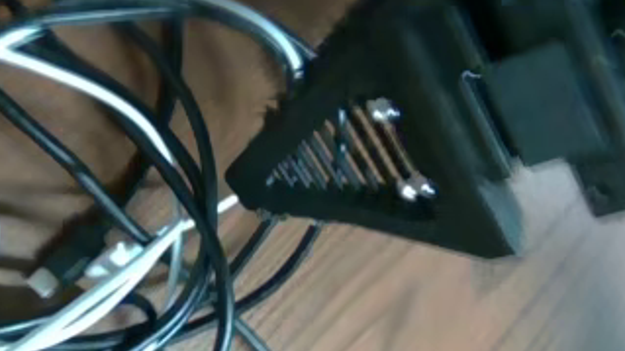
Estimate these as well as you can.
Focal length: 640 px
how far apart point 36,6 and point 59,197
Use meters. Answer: 0.062
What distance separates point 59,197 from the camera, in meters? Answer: 0.198
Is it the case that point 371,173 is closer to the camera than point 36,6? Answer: Yes.
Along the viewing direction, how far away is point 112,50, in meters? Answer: 0.214
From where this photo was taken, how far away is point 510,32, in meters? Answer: 0.136
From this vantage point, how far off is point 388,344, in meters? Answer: 0.291
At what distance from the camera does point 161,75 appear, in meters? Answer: 0.221
